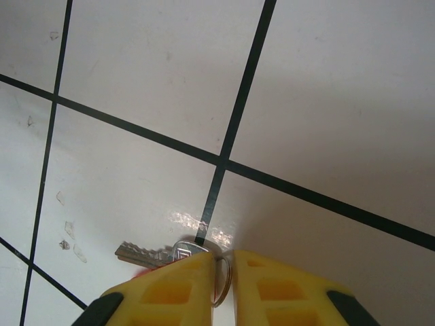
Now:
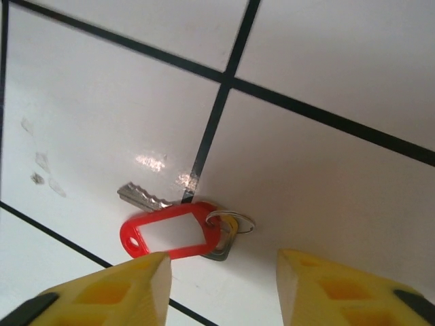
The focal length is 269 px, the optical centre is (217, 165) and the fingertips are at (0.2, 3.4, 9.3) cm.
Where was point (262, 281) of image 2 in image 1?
out of view
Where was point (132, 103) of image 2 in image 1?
[145, 180]
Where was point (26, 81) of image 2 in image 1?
[63, 161]
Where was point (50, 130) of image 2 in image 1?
[77, 202]
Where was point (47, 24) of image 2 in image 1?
[81, 117]
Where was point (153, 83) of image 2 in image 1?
[162, 164]
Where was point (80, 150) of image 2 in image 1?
[100, 219]
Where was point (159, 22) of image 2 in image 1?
[166, 115]
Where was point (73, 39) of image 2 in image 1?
[99, 128]
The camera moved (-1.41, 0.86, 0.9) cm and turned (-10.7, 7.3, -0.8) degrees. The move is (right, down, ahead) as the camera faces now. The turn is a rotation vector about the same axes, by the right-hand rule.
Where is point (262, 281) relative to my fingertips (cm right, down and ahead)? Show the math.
Same point in image 1: out of view, so can't triangulate
Depth by eye ~ 10.5 cm
Right of the camera = (x - centre x) * depth / focal length = (262 - 217) * 10.5 / 269 = 1.8 cm
Down from the camera = (y - centre y) * depth / focal length = (281 - 165) * 10.5 / 269 = 4.5 cm
From the fingertips = (right, down, depth) - fingertips = (1.8, 4.5, 10.5) - (0.2, 3.4, 9.3) = (1.6, 1.1, 1.2) cm
If I closed now, would that point be between the fingertips? maybe
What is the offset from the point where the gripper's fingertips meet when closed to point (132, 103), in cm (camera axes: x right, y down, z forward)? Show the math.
Same point in image 1: (145, 180)
Lens distortion: small
Without the rotation = (145, 180) rotated by (10.7, -7.3, 0.8) degrees = (106, 128)
Disparity in x = 106 - 132 = -26 px
Pixels from centre = 106 - 217 = -111 px
Depth = (focal length * move right - pixels from centre * move ahead) / disparity = (269 * (-1.41) - (-111) * 0.9) / (-26) = (-379.29 - (-99.9)) / (-26) = -279.39 / (-26) = 10.7 cm
Right of the camera = (x - centre x) * depth / focal length = (132 - 217) * 10.7 / 269 = -3.4 cm
Down from the camera = (y - centre y) * depth / focal length = (103 - 165) * 10.7 / 269 = -2.5 cm
From the fingertips = (right, down, depth) - fingertips = (-3.4, -2.5, 10.7) - (0.2, 3.4, 9.3) = (-3.6, -5.9, 1.4) cm
If I closed now, would that point be between the fingertips? no
